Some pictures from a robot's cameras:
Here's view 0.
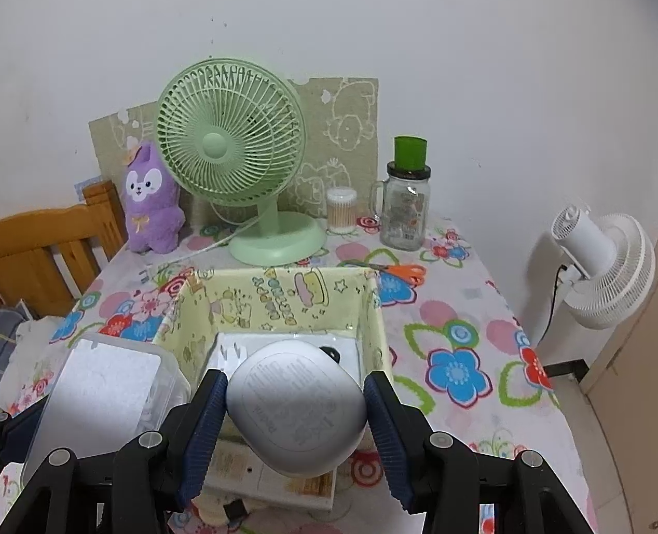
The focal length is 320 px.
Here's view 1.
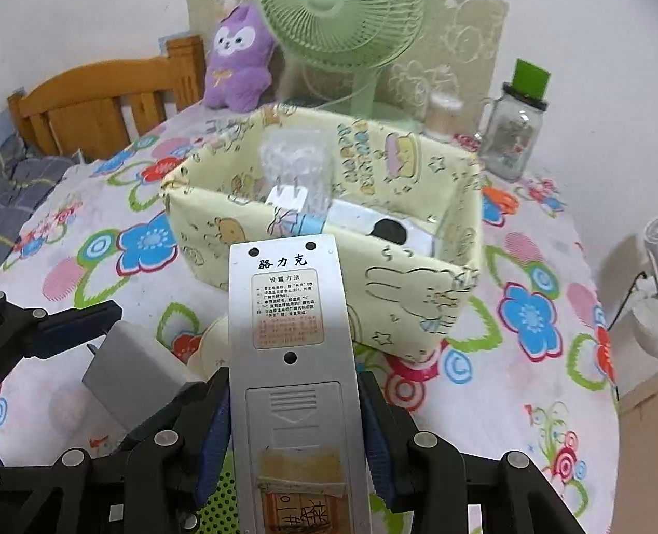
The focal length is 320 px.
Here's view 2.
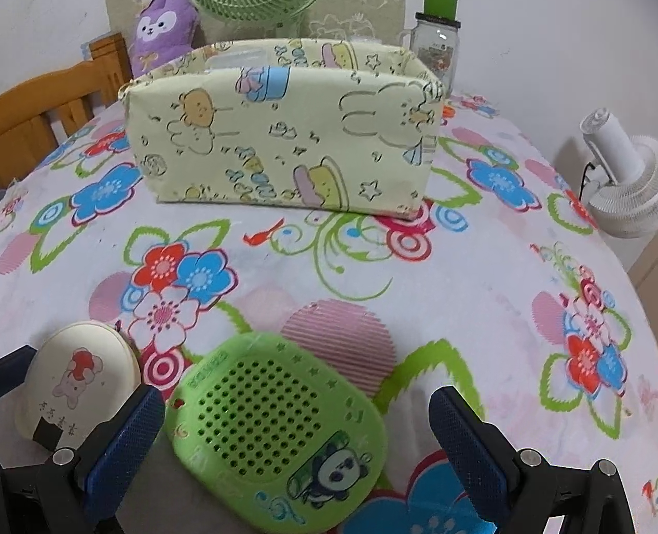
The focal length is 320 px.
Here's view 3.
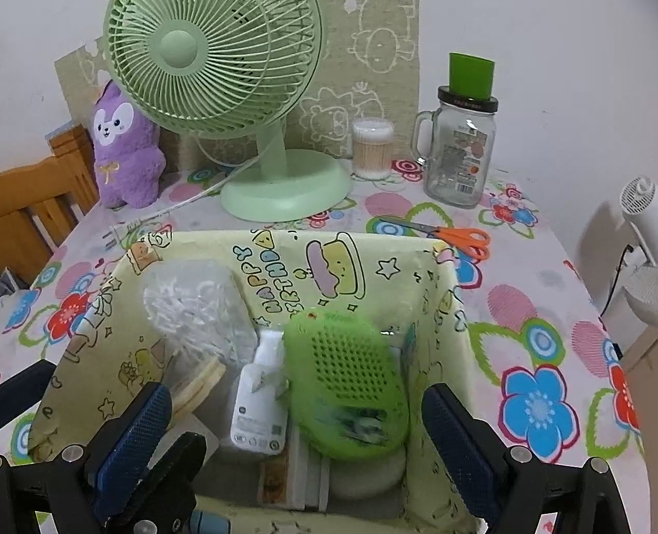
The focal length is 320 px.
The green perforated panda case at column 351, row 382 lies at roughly 6.3 in from the camera.
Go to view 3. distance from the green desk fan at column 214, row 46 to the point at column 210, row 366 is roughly 9.1 in
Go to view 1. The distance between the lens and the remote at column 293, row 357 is 4.2 in.
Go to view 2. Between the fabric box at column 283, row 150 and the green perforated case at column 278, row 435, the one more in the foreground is the green perforated case.
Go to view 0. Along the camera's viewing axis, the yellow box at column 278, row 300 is 13.3 in out.
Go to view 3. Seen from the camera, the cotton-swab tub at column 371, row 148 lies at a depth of 15.6 in.
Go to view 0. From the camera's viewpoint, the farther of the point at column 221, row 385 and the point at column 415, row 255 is the point at column 415, row 255.
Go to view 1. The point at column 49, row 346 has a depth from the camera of 3.9 in.
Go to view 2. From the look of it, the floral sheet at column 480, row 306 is 6.7 in from the camera.
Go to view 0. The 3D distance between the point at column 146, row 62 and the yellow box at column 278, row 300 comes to 21.1 in.
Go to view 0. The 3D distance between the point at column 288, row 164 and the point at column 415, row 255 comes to 10.3 in.
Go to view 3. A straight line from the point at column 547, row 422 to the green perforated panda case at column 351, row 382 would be 6.5 in long.
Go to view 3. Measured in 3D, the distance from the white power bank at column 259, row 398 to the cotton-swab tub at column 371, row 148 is 13.7 in.
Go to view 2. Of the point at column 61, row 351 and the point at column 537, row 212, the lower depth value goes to the point at column 61, row 351.
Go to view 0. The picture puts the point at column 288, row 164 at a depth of 15.7 in.
